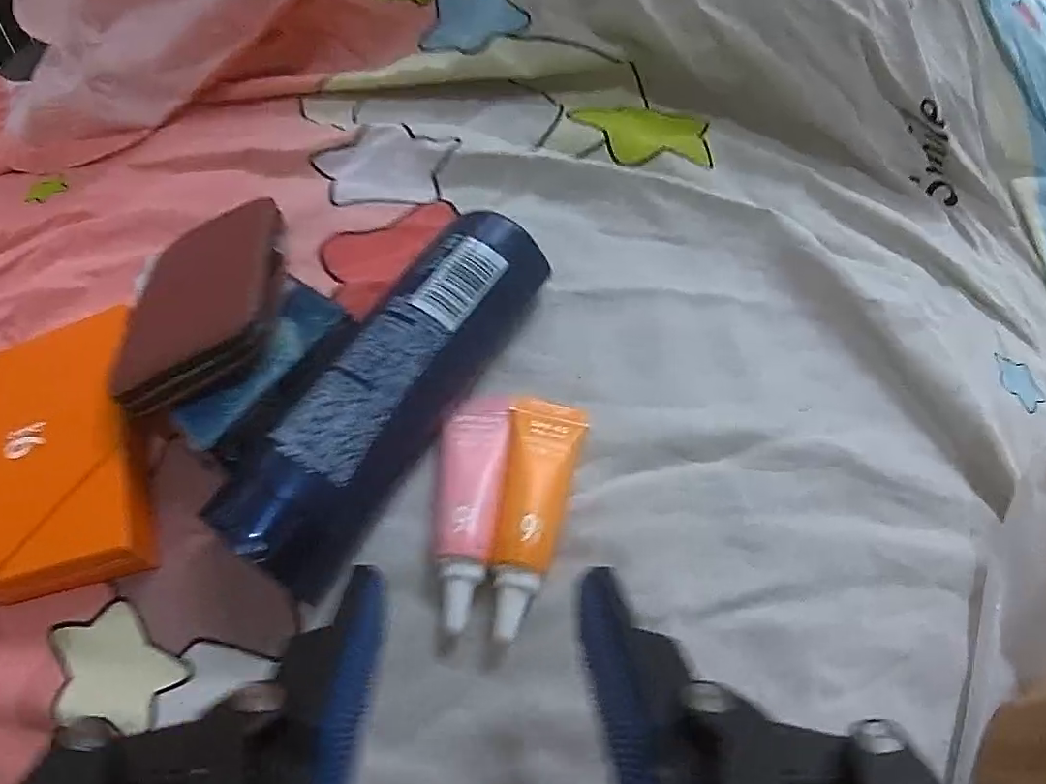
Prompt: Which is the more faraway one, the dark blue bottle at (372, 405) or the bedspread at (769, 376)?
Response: the bedspread

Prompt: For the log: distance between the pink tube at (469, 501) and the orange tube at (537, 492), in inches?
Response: ~0.8 in

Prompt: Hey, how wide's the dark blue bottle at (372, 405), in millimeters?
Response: ~36 mm

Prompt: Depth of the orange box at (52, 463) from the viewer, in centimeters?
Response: ~15.9 cm

